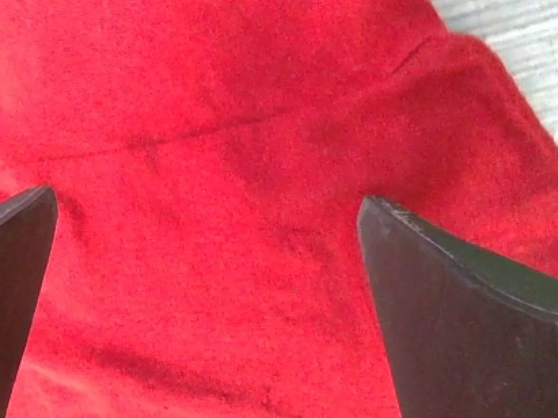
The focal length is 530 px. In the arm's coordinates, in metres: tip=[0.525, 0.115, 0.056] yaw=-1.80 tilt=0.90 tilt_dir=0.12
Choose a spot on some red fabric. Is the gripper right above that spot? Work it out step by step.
Red fabric: at (162, 21)
Spot straight below the gripper: (239, 193)
Error right in the image ≈ -0.026 m
Error up in the image ≈ 0.058 m
Image right, in the arm's axes = (cos(yaw), sin(yaw)) = (cos(-1.80), sin(-1.80)) = (-0.227, -0.974)
Image up, in the arm's axes = (-sin(yaw), cos(yaw)) = (0.974, -0.227)
Move = error right × image right + error up × image up = -0.026 × (-0.227, -0.974) + 0.058 × (0.974, -0.227) = (0.062, 0.012) m
Goal = tip + move = (0.525, 0.115) + (0.062, 0.012) = (0.587, 0.127) m
Distance to move = √(0.062² + 0.012²) = 0.063 m
Lined up (within 0.02 m)? 0.063 ≥ 0.02, so no
